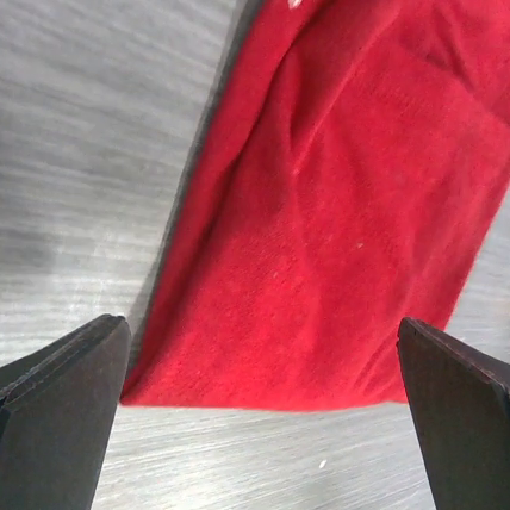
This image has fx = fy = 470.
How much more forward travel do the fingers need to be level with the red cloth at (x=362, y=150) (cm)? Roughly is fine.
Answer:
10
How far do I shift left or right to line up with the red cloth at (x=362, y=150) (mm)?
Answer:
47 to the right
